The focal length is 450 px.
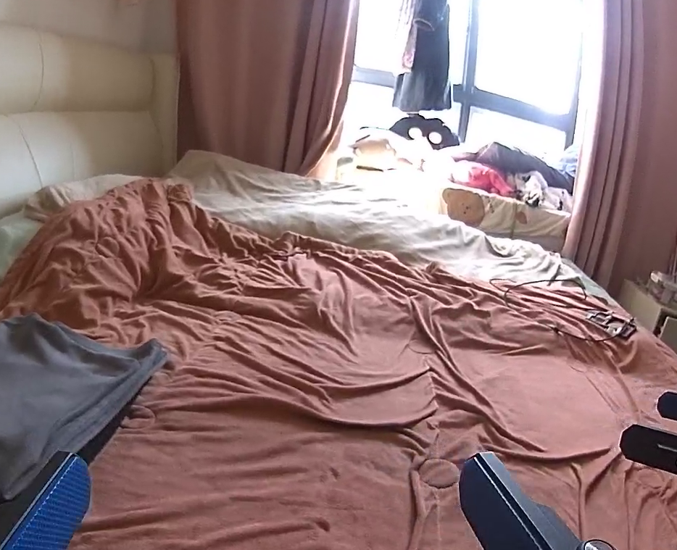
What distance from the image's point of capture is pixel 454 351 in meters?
0.857

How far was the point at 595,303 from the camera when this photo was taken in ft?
3.862

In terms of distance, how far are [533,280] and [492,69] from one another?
64.50 inches

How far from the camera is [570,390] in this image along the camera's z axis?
0.763 m

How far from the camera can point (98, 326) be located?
0.703 m

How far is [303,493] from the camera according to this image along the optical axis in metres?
0.433

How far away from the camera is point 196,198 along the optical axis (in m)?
1.282

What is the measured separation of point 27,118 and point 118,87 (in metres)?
0.467

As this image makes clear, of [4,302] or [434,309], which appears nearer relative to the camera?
[4,302]

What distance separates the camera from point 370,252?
1.240m

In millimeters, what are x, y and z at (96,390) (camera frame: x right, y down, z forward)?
(-277, 131, 446)

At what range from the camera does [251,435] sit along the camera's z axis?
0.510m

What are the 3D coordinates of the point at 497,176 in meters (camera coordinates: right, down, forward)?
(0.730, -0.454, 1.909)

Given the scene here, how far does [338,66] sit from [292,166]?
0.449 meters

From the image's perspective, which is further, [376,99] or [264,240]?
[376,99]

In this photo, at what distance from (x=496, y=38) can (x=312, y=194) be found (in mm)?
1774

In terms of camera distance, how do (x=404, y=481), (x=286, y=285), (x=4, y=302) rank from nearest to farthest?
(x=404, y=481)
(x=4, y=302)
(x=286, y=285)

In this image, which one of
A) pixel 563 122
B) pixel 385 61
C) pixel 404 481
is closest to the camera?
pixel 404 481

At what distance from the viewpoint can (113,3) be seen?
1250 millimetres

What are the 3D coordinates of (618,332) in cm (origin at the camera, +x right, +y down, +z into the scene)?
(71.1, 12.0, 95.4)

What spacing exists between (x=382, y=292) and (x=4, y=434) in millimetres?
826

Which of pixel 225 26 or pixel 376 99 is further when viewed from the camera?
pixel 376 99

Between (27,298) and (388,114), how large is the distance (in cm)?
202.0
